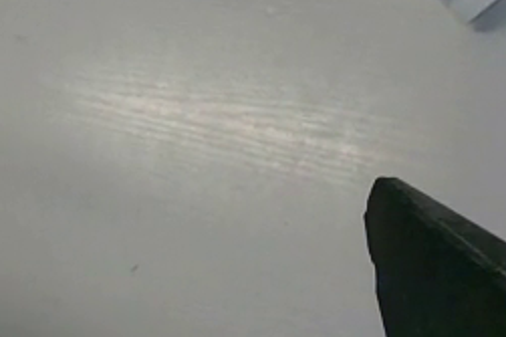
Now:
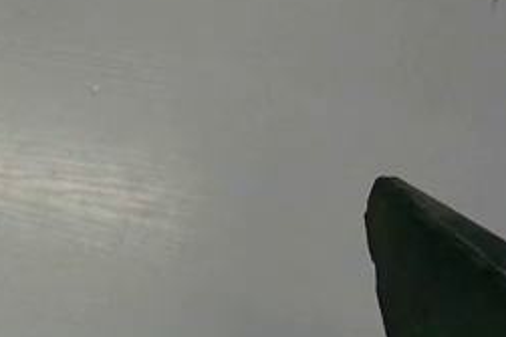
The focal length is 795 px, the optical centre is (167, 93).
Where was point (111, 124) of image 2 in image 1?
[286, 46]
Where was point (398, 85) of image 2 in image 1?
out of view
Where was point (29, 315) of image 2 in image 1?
[207, 234]
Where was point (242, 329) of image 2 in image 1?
hidden
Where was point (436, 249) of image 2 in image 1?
on the gripper
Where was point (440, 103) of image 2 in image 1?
out of view
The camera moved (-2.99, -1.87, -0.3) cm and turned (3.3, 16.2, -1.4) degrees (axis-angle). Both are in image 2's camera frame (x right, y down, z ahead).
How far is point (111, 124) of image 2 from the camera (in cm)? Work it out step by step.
Match in image 1: (286, 46)
Lens distortion: small
Corrected for the turn = (286, 46) rotated by (-3.3, -16.2, 1.4) degrees = (60, 92)
Parallax in x = 60 − 111 = -51 px
Pixels from centre = 60 − 167 = -107 px
Depth = (focal length × move right − pixels from centre × move ahead) ÷ parallax = (795 × (-2.99) − (-107) × (-0.3)) ÷ (-51) = (-2377.05 − 32.1) ÷ (-51) = -2409.15 ÷ (-51) = 47.2 cm
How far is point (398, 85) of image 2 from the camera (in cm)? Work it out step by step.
Match in image 1: out of view, so can't triangulate
Depth by eye ≈ 45.7 cm
